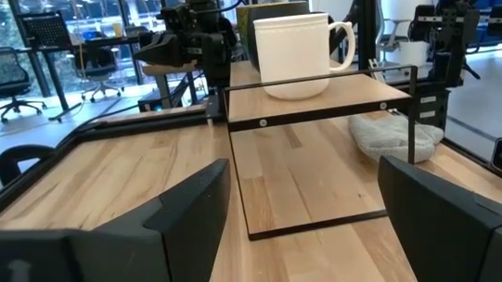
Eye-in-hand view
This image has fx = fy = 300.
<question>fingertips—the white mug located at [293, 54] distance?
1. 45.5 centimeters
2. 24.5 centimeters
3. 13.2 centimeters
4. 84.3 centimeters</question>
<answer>2</answer>
